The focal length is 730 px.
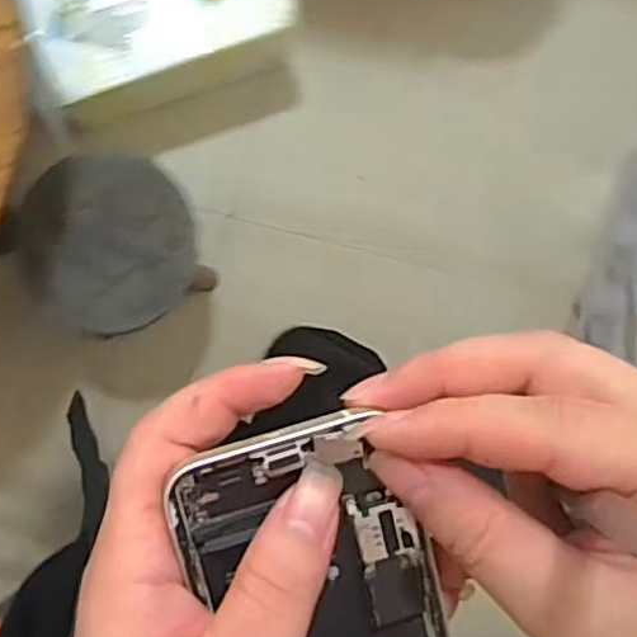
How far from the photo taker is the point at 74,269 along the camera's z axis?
1041 millimetres

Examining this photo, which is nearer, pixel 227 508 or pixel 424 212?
pixel 227 508

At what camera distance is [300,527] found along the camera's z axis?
0.653ft

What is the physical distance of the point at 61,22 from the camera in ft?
3.562

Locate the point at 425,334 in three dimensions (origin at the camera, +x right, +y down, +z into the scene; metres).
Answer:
(0.208, 0.031, 1.529)

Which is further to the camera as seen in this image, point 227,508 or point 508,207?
point 508,207

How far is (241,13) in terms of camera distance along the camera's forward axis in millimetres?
1123

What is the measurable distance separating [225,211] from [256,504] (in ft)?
3.957

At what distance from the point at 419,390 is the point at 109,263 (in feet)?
2.979

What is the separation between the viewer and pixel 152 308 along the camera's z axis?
3.510ft

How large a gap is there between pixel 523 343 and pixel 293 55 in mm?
1203

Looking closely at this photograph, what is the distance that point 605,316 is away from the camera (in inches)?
53.52

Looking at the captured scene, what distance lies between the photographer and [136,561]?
7.53 inches

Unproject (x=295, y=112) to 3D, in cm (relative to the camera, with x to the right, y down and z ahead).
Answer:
(-4.9, -38.3, 135.9)

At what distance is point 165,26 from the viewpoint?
1.106 meters

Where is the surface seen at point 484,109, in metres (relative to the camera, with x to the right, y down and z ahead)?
(0.306, -0.399, 1.449)

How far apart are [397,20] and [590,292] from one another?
0.615 meters

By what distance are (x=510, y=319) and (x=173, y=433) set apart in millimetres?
1371

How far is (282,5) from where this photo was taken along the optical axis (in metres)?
1.124

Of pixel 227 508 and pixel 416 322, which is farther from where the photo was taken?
pixel 416 322

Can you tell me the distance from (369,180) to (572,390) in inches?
50.38
